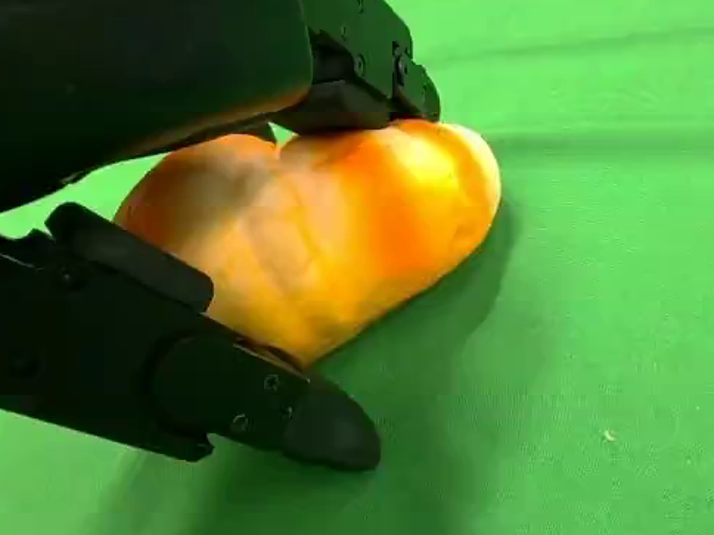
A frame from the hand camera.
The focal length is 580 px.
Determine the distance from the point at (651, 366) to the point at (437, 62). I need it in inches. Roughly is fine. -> 7 inches
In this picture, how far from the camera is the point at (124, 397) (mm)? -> 87 millimetres
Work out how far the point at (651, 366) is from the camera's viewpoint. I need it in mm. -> 111 millimetres
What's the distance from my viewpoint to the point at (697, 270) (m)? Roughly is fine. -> 0.12 metres
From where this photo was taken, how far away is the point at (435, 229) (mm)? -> 129 millimetres
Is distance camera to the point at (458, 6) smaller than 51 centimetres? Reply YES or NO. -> YES
